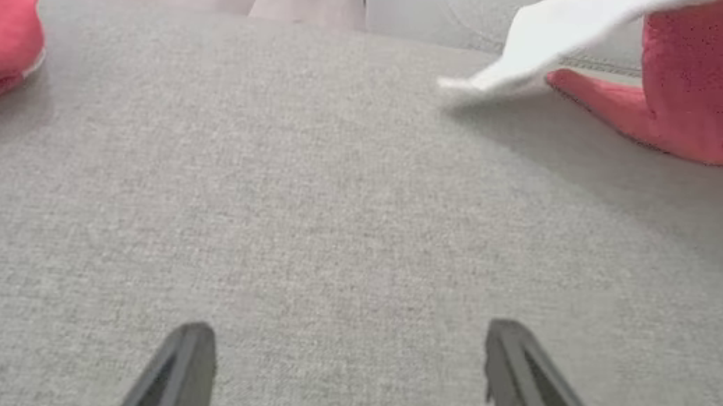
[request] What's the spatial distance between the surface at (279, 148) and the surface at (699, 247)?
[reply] 6.6 inches.
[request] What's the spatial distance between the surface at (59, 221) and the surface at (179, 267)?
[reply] 1.7 inches.
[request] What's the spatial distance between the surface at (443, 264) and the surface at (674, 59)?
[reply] 6.6 inches.
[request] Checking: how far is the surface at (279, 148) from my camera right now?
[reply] 10.9 inches.
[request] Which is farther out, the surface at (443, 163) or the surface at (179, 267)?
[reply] The surface at (443, 163).
